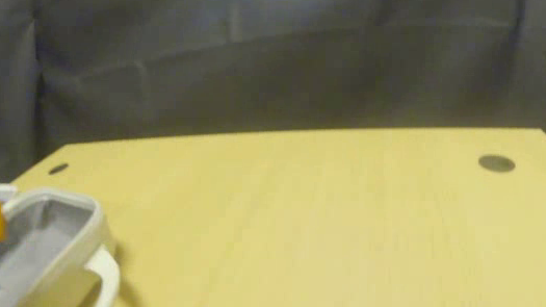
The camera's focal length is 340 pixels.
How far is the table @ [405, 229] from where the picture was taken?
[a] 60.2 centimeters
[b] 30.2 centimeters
[b] 30.2 centimeters

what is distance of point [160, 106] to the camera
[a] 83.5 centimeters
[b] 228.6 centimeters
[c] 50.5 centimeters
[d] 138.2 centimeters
[a] 83.5 centimeters

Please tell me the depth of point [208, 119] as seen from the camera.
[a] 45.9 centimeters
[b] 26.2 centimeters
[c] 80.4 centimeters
[c] 80.4 centimeters

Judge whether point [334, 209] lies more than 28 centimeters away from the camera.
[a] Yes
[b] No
[a] Yes

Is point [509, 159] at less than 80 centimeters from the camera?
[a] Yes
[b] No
[a] Yes

